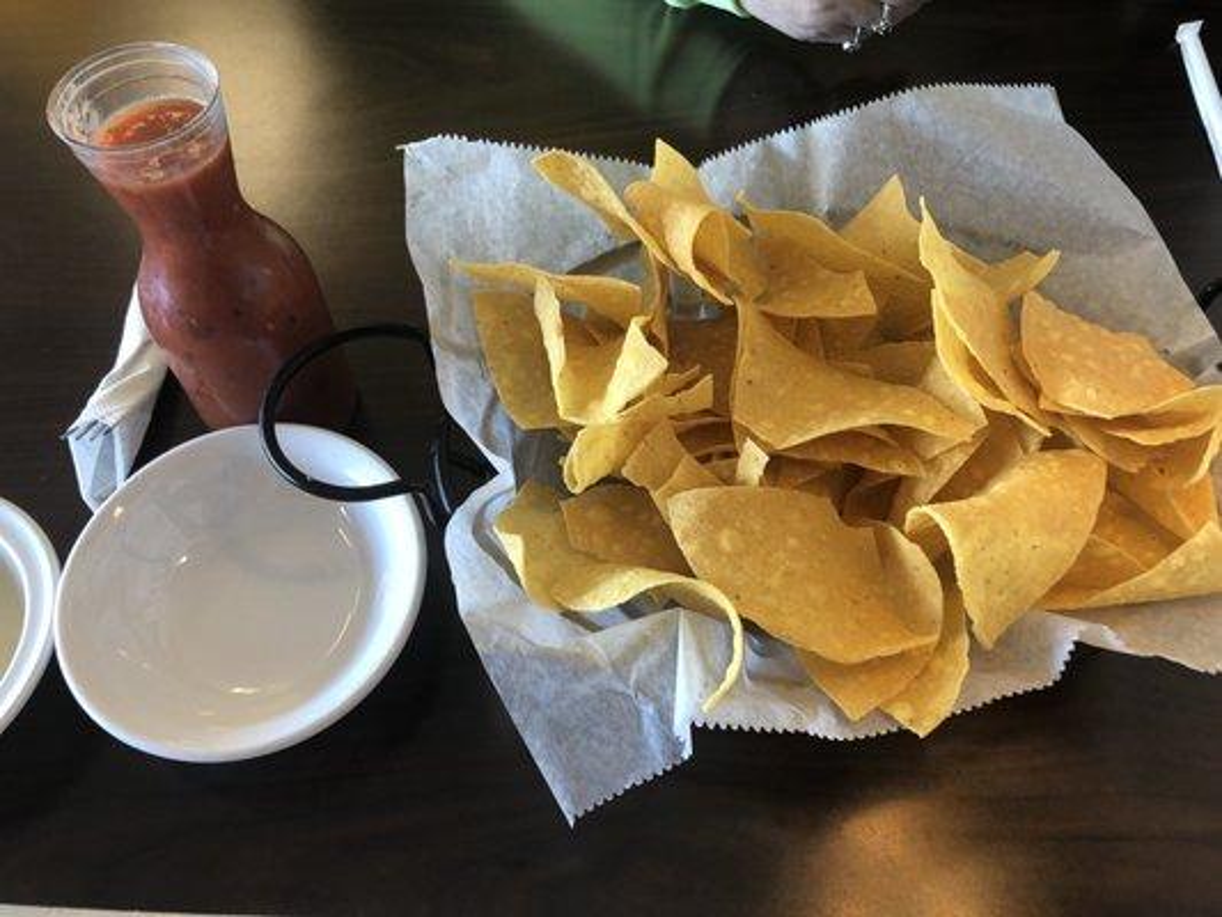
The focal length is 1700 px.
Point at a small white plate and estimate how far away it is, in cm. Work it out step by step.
Pixel: (239, 599)
Endpoints: (69, 682), (413, 507)
Size in the image = √((413 - 69)² + (682 - 507)²) = 386 px
Real size ≈ 12.3 cm
Distance = focal length × real size / size in the image = 1700 × 12.3 / 386 = 54.2 cm
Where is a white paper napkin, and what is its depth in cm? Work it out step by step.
Pixel: (118, 413)
Endpoints: (90, 507), (134, 290)
Size in the image = √((134 - 90)² + (507 - 290)²) = 221 px
Real size ≈ 7.7 cm
Distance = focal length × real size / size in the image = 1700 × 7.7 / 221 = 59.2 cm
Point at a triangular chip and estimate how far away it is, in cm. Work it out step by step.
Pixel: (810, 571)
Endpoints: (670, 510), (936, 626)
Size in the image = √((936 - 670)² + (626 - 510)²) = 290 px
Real size ≈ 8.6 cm
Distance = focal length × real size / size in the image = 1700 × 8.6 / 290 = 50.4 cm
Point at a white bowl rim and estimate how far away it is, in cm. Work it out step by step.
Pixel: (303, 725)
Endpoints: (97, 720), (413, 505)
Size in the image = √((413 - 97)² + (720 - 505)²) = 382 px
Real size ≈ 11.2 cm
Distance = focal length × real size / size in the image = 1700 × 11.2 / 382 = 49.8 cm
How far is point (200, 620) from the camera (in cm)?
54.9
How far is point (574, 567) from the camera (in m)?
0.515
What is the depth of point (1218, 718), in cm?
52.3
